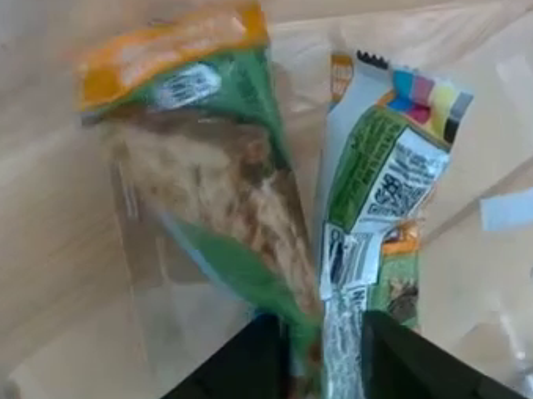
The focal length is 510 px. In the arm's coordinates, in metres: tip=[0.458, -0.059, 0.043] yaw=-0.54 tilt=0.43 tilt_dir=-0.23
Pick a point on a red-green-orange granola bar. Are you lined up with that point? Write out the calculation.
Red-green-orange granola bar: at (376, 220)
Where the gripper would land: (324, 337)
Gap right in the picture ≈ 0.009 m
Gap up in the picture ≈ 0.025 m
Picture right, in the arm's axes = (cos(yaw), sin(yaw)) = (cos(-0.54), sin(-0.54)) = (0.858, -0.514)
Picture up, in the arm's axes = (-sin(yaw), cos(yaw)) = (0.514, 0.858)
Move = gap right × picture right + gap up × picture up = 0.009 × (0.858, -0.514) + 0.025 × (0.514, 0.858) = (0.021, 0.017) m
Target = tip + move = (0.458, -0.059) + (0.021, 0.017) = (0.479, -0.042) m
Distance to move = √(0.021² + 0.017²) = 0.027 m
Lined up (within 0.02 m)? 0.027 ≥ 0.02, so no
